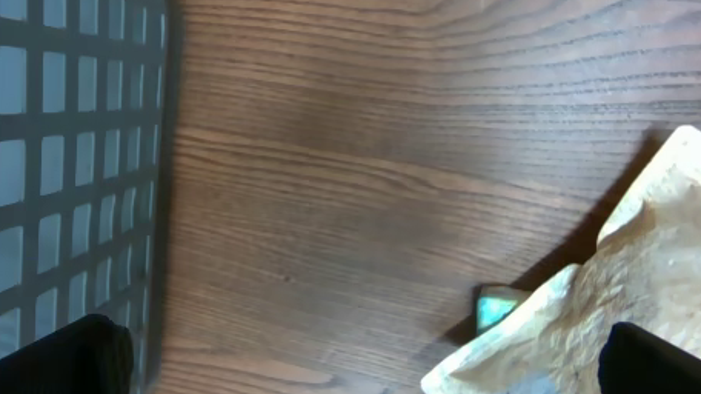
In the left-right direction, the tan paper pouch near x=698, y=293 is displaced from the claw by 160 mm to the right.
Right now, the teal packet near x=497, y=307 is 236 mm from the gripper tips.
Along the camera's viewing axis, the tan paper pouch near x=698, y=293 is 232 mm out.
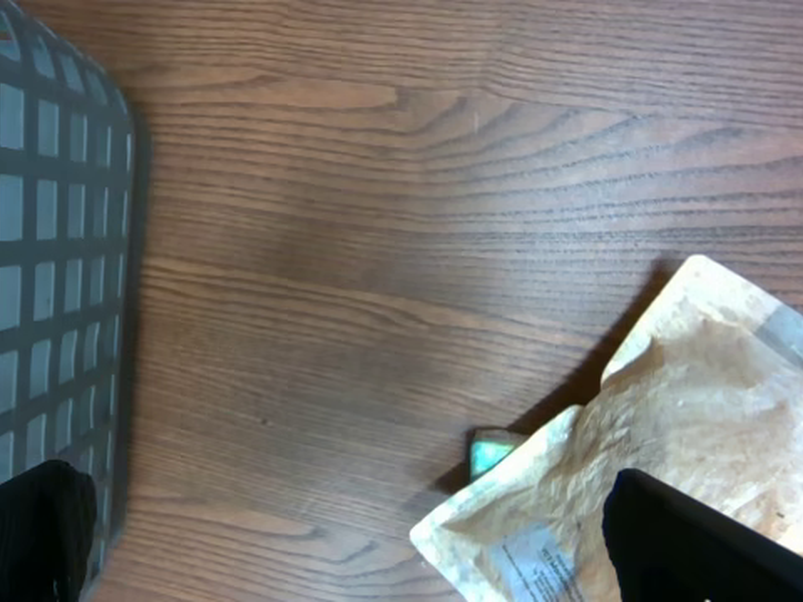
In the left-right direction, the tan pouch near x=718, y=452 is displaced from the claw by 158 mm to the right.
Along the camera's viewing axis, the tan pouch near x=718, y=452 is 226 mm out.
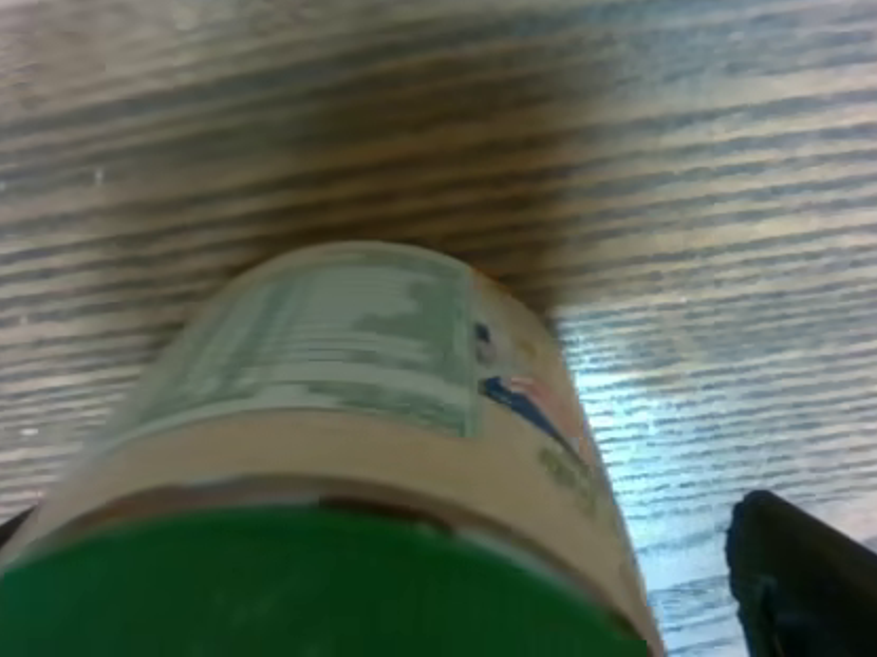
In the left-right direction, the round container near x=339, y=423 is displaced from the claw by 8 mm to the left.
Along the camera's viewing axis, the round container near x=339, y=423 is 60 mm out.
